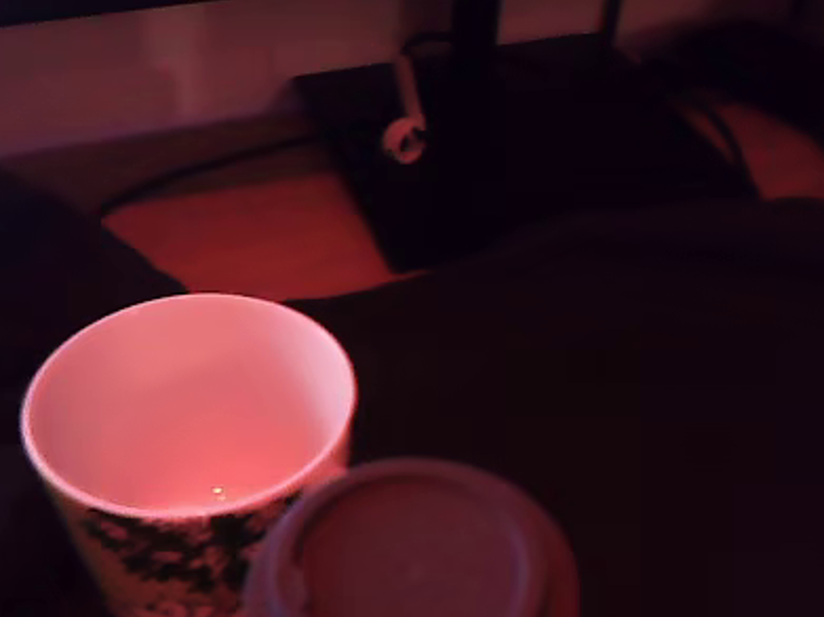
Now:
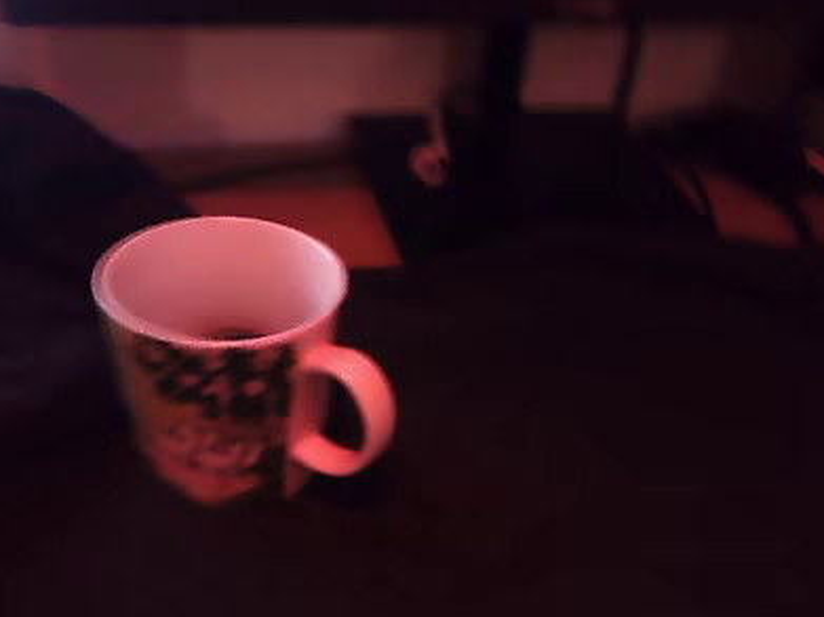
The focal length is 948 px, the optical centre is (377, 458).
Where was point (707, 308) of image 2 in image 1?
[768, 297]
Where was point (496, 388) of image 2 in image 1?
[537, 442]
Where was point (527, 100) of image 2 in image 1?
[504, 34]
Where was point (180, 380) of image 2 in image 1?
[156, 557]
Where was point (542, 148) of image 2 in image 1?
[529, 97]
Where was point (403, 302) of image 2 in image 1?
[404, 335]
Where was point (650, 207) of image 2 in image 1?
[669, 161]
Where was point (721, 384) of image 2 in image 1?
[806, 401]
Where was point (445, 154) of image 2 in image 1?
[420, 122]
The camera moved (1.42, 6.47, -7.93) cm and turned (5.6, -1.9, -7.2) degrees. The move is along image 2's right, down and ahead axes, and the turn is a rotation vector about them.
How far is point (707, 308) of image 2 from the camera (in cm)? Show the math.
In image 1: (768, 297)
Lens distortion: small
With the camera's turn undone = (768, 297) rotated by (-5.6, 1.9, 7.2) degrees = (813, 441)
Parallax in y = 441 - 308 = 133 px
Pixels from centre = 441 - 458 = -17 px
Depth = (focal length * move down - pixels from centre * move ahead) / parallax = (948 * 6.47 - (-17) * (-7.93)) / 133 = (6133.56 - 134.81) / 133 = 5998.75 / 133 = 45.1 cm
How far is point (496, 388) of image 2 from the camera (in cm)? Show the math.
In image 1: (537, 442)
Lens distortion: small
With the camera's turn undone = (537, 442) rotated by (-5.6, 1.9, 7.2) degrees = (565, 557)
Parallax in y = 557 - 388 = 169 px
Pixels from centre = 557 - 458 = 99 px
Depth = (focal length * move down - pixels from centre * move ahead) / parallax = (948 * 6.47 - 99 * (-7.93)) / 169 = (6133.56 - (-785.07)) / 169 = 6918.63 / 169 = 40.9 cm
